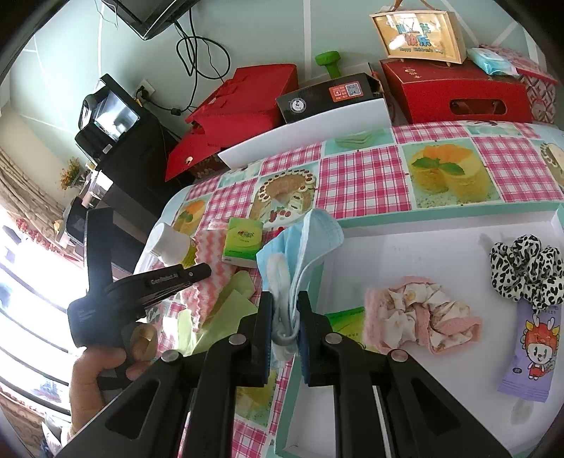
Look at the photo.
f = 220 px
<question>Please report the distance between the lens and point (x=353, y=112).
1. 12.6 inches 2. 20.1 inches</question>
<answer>1</answer>
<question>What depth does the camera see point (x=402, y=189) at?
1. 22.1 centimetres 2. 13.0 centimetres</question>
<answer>1</answer>
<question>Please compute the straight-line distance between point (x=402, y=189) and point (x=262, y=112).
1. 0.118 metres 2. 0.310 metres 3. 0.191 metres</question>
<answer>2</answer>
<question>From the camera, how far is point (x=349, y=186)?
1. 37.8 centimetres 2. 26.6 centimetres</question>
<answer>2</answer>
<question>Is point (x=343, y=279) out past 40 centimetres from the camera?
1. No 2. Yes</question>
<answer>1</answer>
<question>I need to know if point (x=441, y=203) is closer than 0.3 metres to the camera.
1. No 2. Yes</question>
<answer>2</answer>
